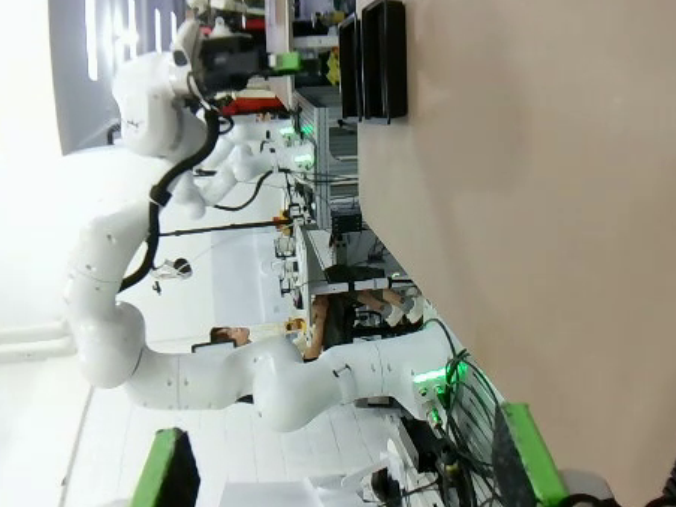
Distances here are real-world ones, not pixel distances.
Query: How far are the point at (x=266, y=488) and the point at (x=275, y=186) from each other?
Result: 2.06 m
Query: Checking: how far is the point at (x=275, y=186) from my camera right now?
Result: 3.15 m
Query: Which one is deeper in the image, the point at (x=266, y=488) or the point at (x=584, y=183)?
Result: the point at (x=266, y=488)
